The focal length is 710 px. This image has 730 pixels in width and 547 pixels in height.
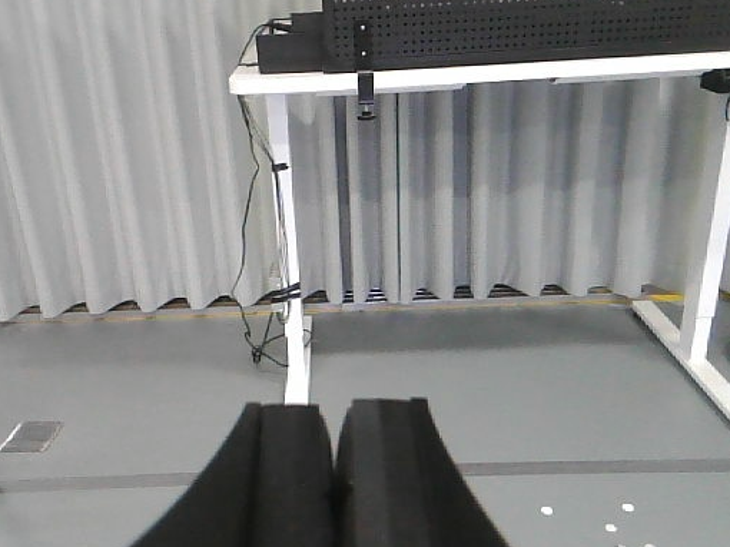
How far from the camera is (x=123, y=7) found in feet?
6.391

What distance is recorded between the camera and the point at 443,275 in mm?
2245

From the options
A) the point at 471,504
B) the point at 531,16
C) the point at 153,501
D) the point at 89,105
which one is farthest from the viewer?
the point at 89,105

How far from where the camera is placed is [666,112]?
2089 millimetres

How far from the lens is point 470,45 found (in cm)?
133.0

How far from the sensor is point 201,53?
78.22 inches

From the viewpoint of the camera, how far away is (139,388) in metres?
1.869

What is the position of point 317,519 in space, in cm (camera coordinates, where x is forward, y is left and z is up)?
(9.2, 0.6, -3.2)

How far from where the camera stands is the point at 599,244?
7.434ft

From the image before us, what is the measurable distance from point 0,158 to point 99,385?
2.559ft

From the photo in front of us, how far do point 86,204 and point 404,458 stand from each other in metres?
2.222

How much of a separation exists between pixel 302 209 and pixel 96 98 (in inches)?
26.70

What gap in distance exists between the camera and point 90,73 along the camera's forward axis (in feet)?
6.492

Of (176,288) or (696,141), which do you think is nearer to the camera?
(696,141)

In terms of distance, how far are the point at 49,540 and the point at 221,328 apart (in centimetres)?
89.1

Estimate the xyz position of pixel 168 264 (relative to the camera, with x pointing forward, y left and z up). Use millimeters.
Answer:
(2261, 638, 30)

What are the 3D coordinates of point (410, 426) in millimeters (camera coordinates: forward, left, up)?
(110, -7, -24)

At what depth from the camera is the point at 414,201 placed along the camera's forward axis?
2.161 metres

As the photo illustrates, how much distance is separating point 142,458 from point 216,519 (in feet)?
5.383

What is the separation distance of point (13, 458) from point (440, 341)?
45.67 inches

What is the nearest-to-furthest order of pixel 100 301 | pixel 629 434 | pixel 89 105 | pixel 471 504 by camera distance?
pixel 471 504 < pixel 629 434 < pixel 89 105 < pixel 100 301

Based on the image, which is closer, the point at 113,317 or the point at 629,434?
the point at 629,434

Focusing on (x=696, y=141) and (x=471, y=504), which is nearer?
(x=471, y=504)
